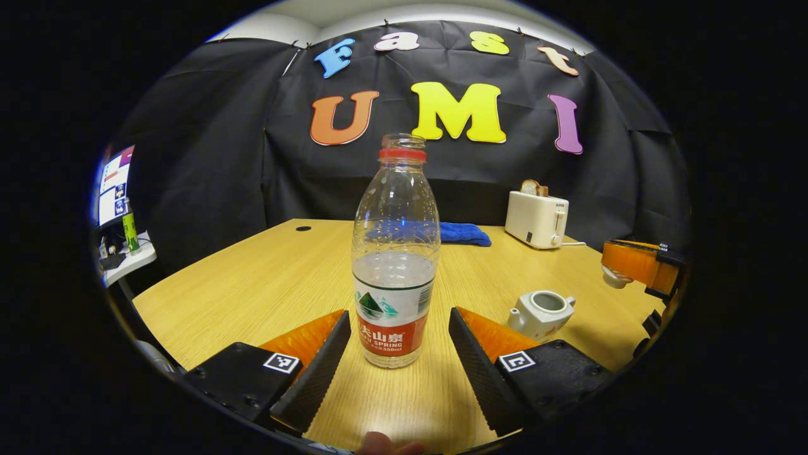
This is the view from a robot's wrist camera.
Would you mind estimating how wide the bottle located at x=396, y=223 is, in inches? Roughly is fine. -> around 2 in
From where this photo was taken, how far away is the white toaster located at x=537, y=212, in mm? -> around 428 mm
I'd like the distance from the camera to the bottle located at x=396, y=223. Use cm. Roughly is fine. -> around 11 cm
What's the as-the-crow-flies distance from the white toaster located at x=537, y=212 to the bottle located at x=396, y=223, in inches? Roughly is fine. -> around 19 in
